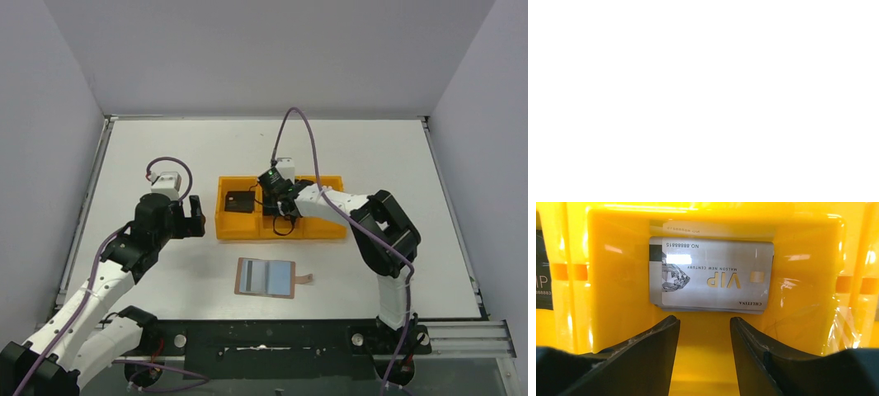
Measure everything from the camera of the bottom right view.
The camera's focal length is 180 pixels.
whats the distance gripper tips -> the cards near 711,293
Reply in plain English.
Around 24mm to the cards near 711,293.
